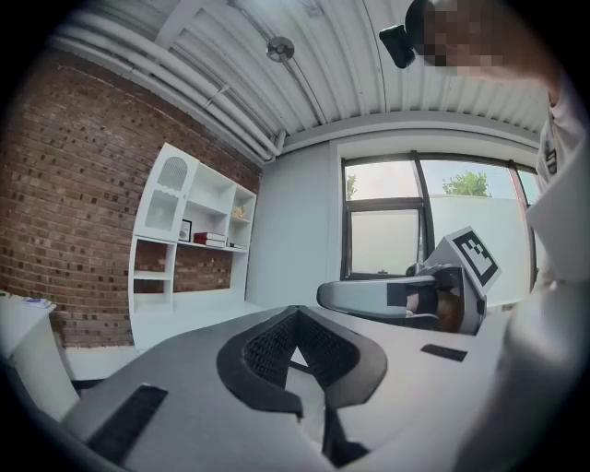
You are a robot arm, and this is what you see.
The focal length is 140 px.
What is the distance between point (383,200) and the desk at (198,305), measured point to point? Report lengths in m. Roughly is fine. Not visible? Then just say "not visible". 2.2m.
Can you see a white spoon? Nope.
